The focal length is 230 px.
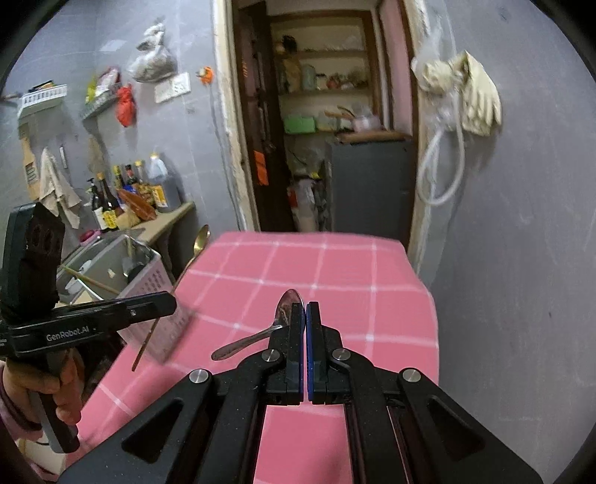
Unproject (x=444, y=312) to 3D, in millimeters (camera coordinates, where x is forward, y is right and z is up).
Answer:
(825, 626, -264)

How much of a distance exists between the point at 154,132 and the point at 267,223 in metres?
0.699

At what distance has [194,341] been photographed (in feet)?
1.045

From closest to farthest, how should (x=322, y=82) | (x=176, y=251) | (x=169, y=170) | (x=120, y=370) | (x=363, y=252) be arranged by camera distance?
(x=120, y=370) → (x=363, y=252) → (x=169, y=170) → (x=176, y=251) → (x=322, y=82)

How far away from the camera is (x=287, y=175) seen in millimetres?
1748

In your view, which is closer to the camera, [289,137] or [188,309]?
[188,309]

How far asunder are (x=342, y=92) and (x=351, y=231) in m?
1.329

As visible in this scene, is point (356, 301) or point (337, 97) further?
point (337, 97)

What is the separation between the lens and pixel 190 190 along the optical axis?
34.13 inches

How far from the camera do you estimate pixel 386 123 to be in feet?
5.151

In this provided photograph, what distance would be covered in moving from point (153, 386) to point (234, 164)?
0.776 m

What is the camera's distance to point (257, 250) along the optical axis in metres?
0.500

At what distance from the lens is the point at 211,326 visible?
347 millimetres

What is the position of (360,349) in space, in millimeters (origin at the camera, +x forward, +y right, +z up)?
(272, 79, -128)

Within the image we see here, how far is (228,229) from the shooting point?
3.150 ft

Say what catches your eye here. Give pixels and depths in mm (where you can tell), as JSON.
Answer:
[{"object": "dark cabinet", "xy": [368, 182], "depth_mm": 1146}, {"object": "grey wall", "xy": [528, 124]}, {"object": "gold spoon", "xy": [199, 238]}, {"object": "silver spoon", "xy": [245, 340]}, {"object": "utensil holder", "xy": [149, 275], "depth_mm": 268}]

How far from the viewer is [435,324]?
11.39 inches

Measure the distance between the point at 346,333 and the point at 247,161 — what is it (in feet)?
2.530
